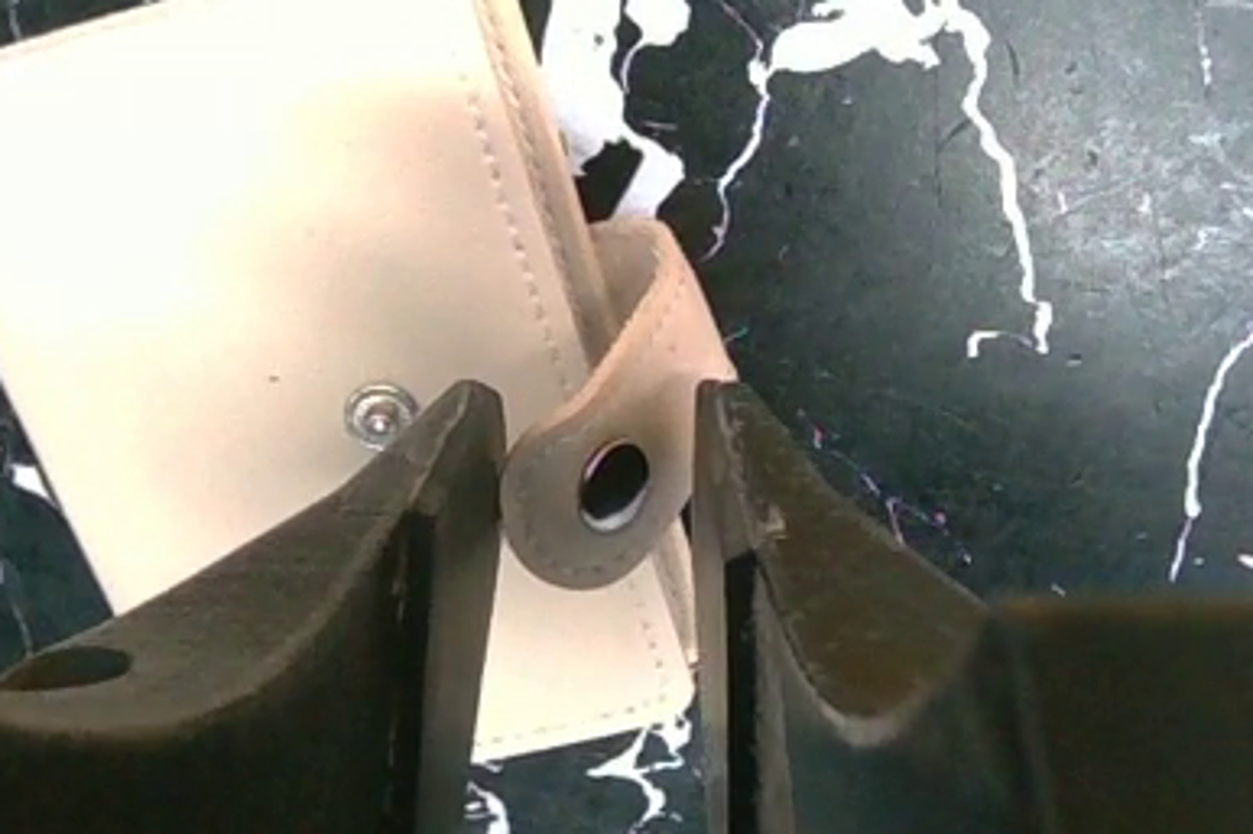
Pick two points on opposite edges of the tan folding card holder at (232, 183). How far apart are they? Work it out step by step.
Real span: about 8.0 cm
Edge pixels: (62, 509), (637, 221)
Span in the image = sqrt((637 - 62)^2 + (509 - 221)^2) = 643 px
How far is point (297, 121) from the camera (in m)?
0.155
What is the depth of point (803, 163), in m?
0.171
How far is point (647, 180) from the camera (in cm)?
17.3
